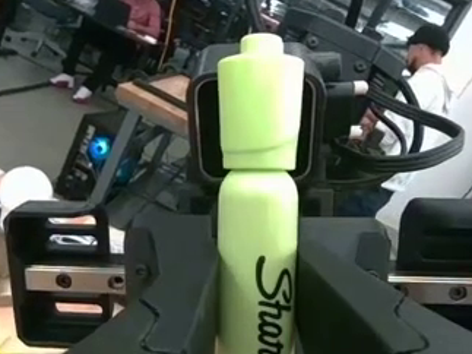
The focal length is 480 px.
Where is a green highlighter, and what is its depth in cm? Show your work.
Location: (262, 72)
Endpoints: (218, 235), (297, 236)
Size in the image = √((297 - 218)² + (236 - 235)²) = 79 px
True size ≈ 1.6 cm
Distance = focal length × true size / size in the image = 480 × 1.6 / 79 = 9.7 cm
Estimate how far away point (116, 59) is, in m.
4.46
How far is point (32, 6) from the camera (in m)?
4.63
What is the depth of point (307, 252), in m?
0.10
